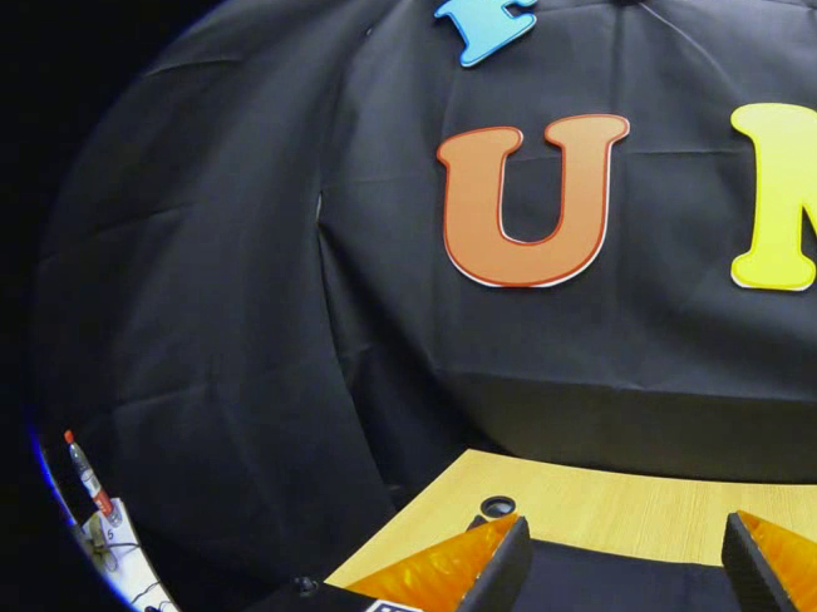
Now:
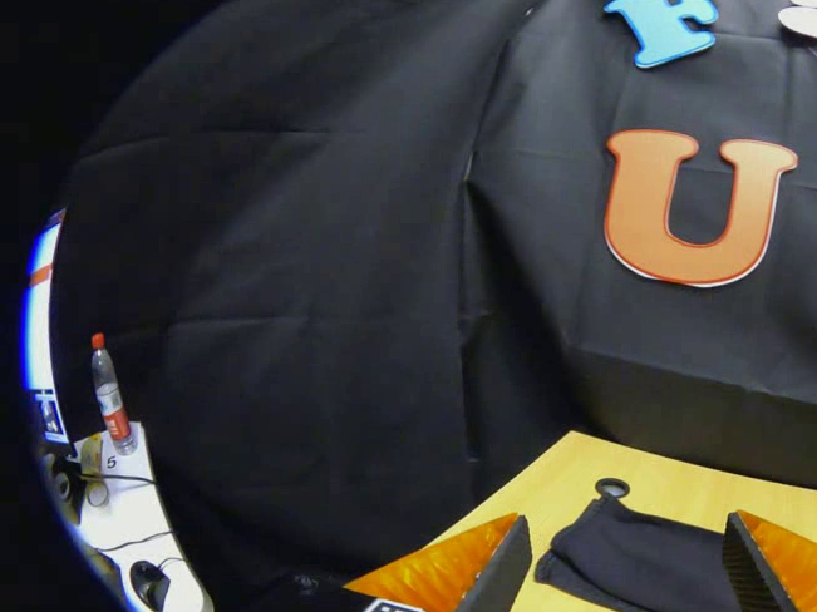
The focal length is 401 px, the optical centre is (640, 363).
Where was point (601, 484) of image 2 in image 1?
[488, 503]
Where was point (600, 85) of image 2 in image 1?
[429, 95]
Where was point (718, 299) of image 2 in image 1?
[567, 295]
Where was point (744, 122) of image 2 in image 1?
[571, 98]
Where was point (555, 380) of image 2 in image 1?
[439, 402]
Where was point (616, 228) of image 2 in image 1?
[455, 241]
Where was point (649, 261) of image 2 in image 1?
[491, 269]
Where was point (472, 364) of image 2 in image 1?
[366, 398]
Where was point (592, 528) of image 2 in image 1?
hidden
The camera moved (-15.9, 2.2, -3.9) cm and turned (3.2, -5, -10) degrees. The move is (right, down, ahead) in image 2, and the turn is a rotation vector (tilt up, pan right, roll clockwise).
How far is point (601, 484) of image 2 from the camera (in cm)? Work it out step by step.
Same point in image 1: (488, 503)
Lens distortion: too large to triangulate
Estimated depth ≈ 55.4 cm
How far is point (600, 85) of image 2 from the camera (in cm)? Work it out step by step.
Same point in image 1: (429, 95)
Lens distortion: too large to triangulate
Estimated depth ≈ 57.4 cm
